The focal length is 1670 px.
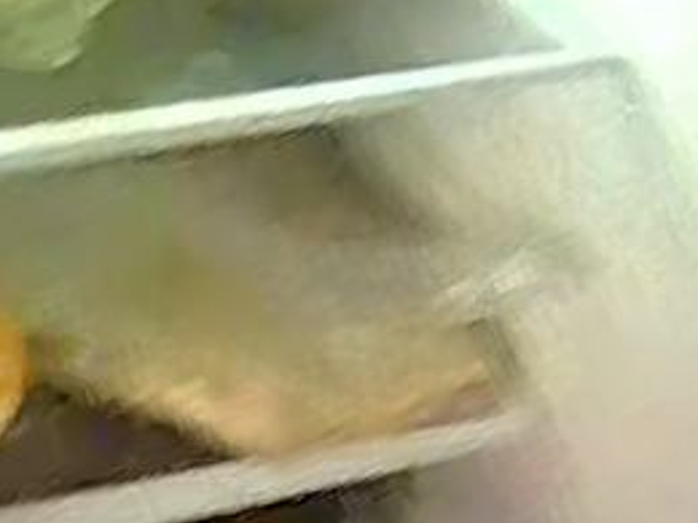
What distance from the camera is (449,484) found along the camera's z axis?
0.726 m

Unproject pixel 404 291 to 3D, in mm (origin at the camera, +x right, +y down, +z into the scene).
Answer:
(22, 12, 665)

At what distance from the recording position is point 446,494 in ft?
2.393

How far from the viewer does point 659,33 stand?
65.7cm

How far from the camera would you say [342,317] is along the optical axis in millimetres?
657

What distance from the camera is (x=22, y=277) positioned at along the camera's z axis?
2.143 feet

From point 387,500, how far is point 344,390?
137mm

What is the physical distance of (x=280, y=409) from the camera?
628 mm

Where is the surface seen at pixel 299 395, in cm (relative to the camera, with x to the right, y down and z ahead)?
(-1.9, 5.1, 63.1)

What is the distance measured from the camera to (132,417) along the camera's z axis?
62.4 cm

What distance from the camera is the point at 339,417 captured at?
0.627m

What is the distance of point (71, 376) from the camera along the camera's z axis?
0.625 meters

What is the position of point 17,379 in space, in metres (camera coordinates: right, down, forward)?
(-0.126, 0.045, 0.623)
